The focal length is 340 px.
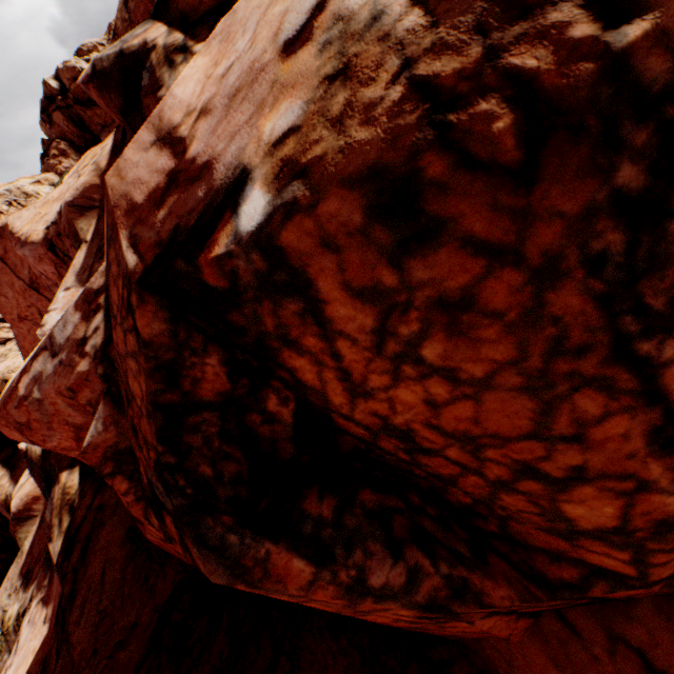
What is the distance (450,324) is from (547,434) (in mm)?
1245

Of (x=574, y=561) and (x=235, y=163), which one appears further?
(x=574, y=561)

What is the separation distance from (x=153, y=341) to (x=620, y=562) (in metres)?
5.30

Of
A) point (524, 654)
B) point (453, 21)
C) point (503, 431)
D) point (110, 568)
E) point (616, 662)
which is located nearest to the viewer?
point (453, 21)

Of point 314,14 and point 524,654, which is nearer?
point 314,14

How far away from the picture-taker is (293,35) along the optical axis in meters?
3.10

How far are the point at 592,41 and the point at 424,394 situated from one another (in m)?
2.53

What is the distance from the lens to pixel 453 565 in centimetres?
422

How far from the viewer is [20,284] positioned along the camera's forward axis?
2203cm

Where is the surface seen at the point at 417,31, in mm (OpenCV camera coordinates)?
(542, -2059, 2268)

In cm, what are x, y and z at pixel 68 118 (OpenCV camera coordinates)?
(-4411, -3597, 5547)

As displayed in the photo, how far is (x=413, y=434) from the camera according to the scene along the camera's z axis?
353cm

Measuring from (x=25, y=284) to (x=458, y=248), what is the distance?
95.0 feet

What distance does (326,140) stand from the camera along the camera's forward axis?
2.46 meters

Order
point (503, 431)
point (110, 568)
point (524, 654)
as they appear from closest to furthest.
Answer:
point (503, 431)
point (524, 654)
point (110, 568)

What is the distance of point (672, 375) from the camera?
2.34 meters

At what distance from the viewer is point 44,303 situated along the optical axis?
73.6 ft

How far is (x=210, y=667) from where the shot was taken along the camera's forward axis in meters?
6.98

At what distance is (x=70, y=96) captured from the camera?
5534 cm

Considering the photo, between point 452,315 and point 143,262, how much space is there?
3130 millimetres

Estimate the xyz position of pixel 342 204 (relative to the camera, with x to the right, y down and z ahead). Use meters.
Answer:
(0.04, -0.87, 2.22)

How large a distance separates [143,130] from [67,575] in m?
14.2
